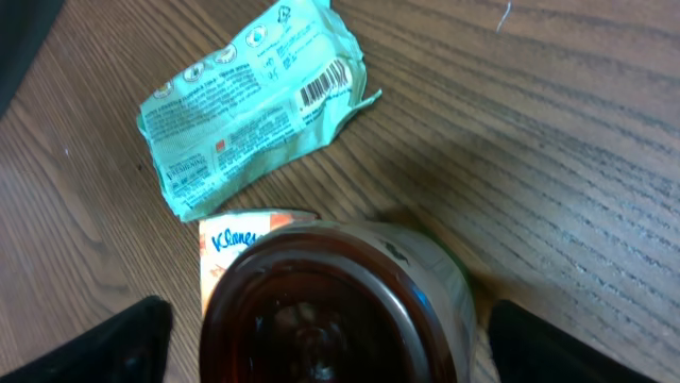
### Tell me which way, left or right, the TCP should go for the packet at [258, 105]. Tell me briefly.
Confirmed: left.

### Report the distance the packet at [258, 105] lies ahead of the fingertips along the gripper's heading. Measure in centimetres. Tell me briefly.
Something like 9.6 cm.

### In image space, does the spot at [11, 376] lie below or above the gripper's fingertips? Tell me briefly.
In the camera image, the spot at [11, 376] is below the gripper's fingertips.

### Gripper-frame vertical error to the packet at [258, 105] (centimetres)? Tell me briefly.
Estimate: 3.9 cm up.

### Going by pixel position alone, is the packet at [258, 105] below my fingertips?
No.

